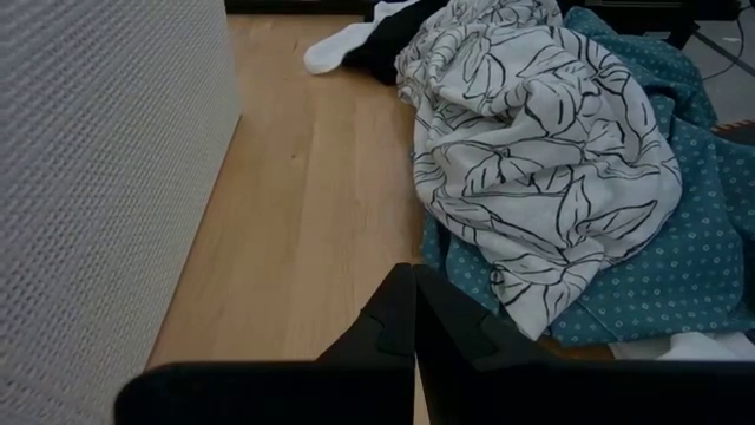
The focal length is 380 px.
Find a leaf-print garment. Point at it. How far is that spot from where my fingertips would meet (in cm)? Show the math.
Where the fingertips would meet: pixel (415, 282), depth ≈ 11.0 cm
Leaf-print garment: pixel (549, 177), depth ≈ 22.3 cm
Ahead = object depth - fingertip depth = 22.3 - 11.0 = 11.3 cm
Right of the fingertips ≈ 8.9 cm
Down from the fingertips ≈ -4.1 cm
Total distance = √(ahead² + right² + down²) = √(11.3² + 8.9² + (-4.1)²) = 15.0 cm
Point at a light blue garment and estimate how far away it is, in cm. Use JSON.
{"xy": [669, 293], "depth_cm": 21.7}
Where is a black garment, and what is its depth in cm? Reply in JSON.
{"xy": [371, 58], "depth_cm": 45.3}
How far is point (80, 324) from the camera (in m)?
0.158
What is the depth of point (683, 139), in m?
0.231
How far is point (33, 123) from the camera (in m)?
0.129
